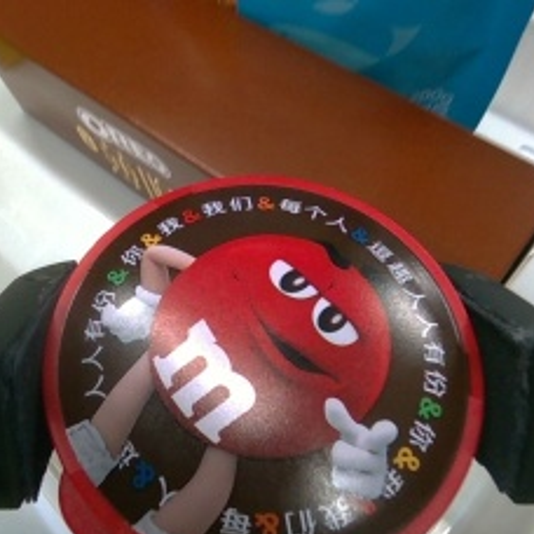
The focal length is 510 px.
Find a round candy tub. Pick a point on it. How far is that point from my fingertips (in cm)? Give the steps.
Where the fingertips would meet: pixel (259, 310), depth ≈ 11.2 cm
Round candy tub: pixel (263, 378), depth ≈ 7.4 cm
Ahead = object depth - fingertip depth = 7.4 - 11.2 = -3.8 cm
Right of the fingertips ≈ -0.2 cm
Down from the fingertips ≈ 0.8 cm
Distance = √(ahead² + right² + down²) = √((-3.8)² + (-0.2)² + 0.8²) = 3.9 cm
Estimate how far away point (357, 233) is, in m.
0.084
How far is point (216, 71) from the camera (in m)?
0.141
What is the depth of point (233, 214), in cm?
8.6
